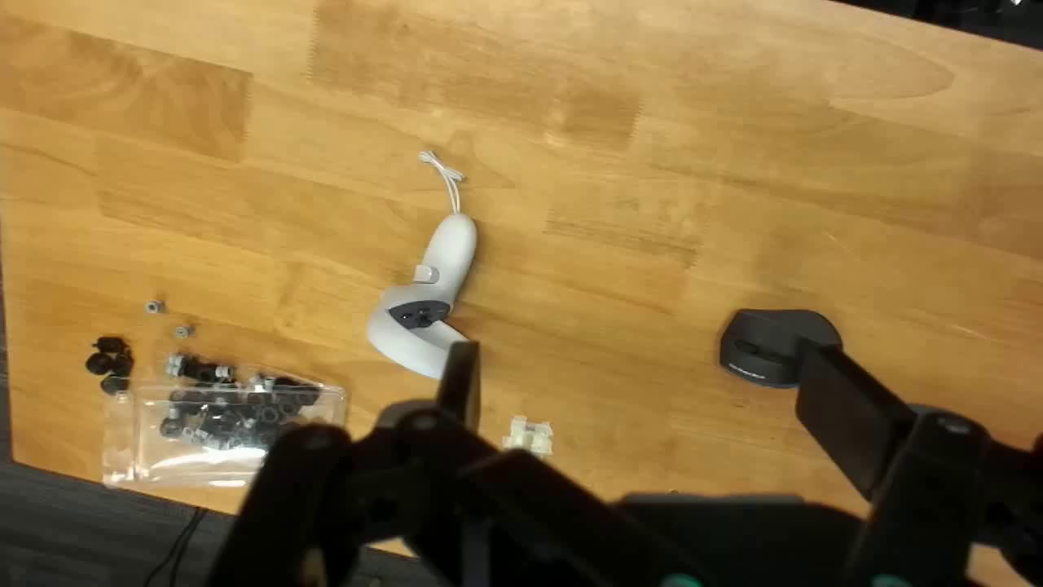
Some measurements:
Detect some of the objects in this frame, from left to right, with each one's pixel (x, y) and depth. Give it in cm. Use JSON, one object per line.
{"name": "black screw knob", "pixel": [99, 363], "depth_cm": 58.7}
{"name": "black screw knob", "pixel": [112, 385], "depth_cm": 59.5}
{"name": "black screw knob", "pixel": [114, 345], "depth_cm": 59.3}
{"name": "black screw knob", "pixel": [122, 365], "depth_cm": 59.6}
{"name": "black screw knob", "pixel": [169, 427], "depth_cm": 60.2}
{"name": "clear plastic bag", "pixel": [177, 430], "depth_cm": 60.2}
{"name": "black screw knob", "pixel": [204, 372], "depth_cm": 59.1}
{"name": "black screw knob", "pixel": [307, 395], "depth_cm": 58.3}
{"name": "white VR controller", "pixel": [407, 325], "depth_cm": 50.2}
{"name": "black 3D mouse", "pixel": [761, 346], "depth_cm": 51.3}

